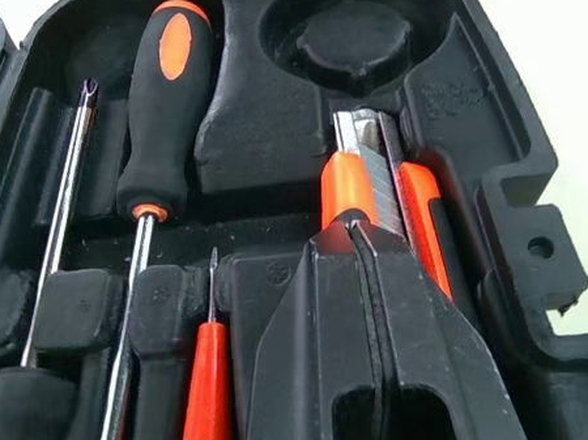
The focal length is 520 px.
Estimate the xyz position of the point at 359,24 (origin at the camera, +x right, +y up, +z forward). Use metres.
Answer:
(0.020, 0.061, 0.157)

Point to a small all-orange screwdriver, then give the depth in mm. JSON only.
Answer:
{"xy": [205, 422], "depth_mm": 96}

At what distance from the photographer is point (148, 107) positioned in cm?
14.4

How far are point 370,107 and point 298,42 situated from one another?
0.119 feet

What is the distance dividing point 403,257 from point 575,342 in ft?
0.121

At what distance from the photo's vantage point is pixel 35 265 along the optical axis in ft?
0.439

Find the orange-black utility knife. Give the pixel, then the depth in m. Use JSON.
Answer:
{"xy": [380, 180], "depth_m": 0.118}

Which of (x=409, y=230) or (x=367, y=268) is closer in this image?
(x=367, y=268)

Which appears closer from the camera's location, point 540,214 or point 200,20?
point 540,214

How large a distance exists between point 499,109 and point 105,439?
4.51 inches

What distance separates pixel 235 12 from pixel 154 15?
0.095 ft

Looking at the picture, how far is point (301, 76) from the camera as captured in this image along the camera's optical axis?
152 millimetres

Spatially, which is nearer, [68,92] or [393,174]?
[393,174]

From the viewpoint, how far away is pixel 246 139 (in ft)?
0.436

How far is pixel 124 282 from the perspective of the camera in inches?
4.71

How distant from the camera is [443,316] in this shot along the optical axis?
0.070 meters

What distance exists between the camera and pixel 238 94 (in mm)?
141

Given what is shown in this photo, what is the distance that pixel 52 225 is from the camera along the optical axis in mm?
134

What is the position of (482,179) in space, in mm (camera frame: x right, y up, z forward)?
(41, 9, 110)
